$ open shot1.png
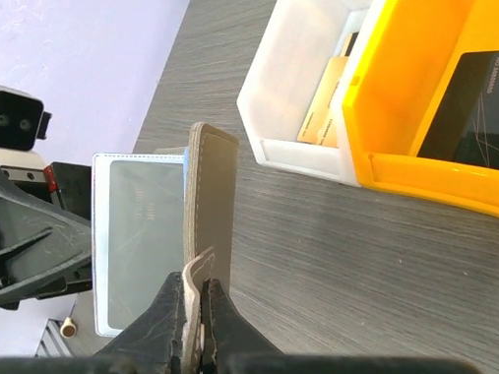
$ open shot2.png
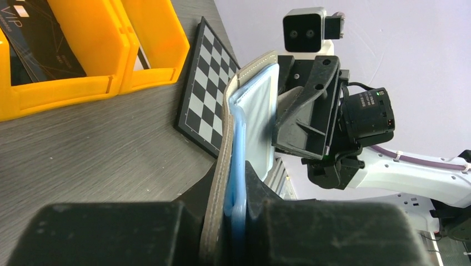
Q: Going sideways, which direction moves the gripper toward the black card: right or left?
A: left
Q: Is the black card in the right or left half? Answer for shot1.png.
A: right
